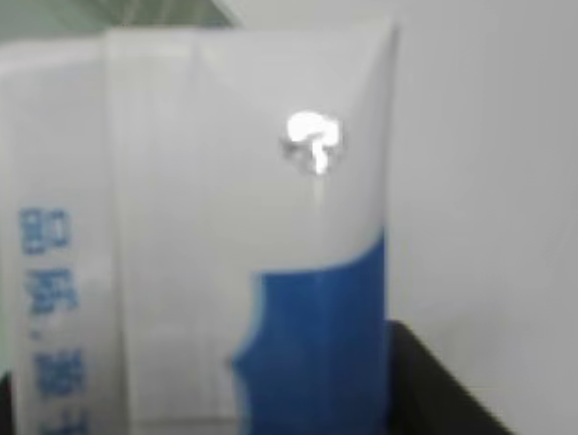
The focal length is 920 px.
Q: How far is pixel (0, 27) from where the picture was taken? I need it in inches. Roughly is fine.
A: 12 inches
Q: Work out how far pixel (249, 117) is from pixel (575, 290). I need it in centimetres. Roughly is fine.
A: 26 centimetres
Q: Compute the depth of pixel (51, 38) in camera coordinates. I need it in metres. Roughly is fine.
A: 0.30 metres
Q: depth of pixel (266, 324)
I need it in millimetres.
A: 82 millimetres
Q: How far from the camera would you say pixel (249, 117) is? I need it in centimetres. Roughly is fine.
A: 8 centimetres
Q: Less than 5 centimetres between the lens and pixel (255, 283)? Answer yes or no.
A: No
